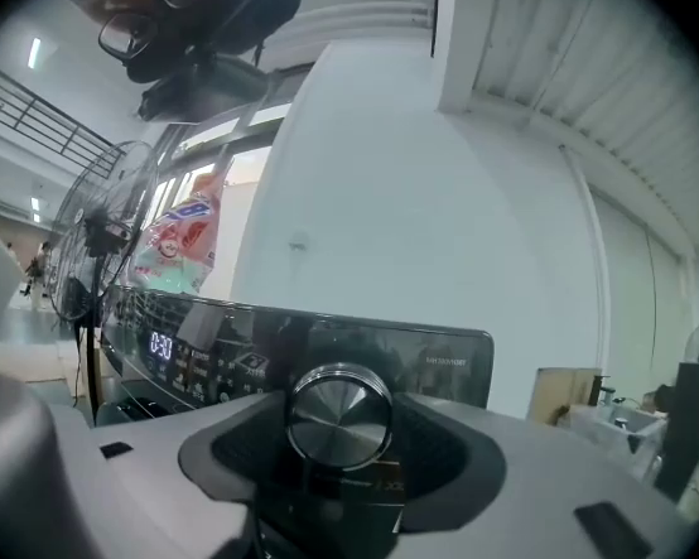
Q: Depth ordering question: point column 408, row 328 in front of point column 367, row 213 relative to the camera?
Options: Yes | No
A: Yes
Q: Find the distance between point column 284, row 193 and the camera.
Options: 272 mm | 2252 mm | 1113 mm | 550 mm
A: 1113 mm
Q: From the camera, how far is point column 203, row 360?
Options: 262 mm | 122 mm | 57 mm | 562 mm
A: 122 mm
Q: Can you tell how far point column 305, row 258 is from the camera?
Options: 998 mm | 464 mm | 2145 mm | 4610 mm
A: 998 mm
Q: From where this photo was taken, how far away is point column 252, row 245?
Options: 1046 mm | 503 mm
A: 1046 mm
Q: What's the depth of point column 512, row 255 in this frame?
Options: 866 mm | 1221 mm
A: 866 mm
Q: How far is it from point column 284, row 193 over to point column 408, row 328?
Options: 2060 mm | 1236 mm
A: 1236 mm
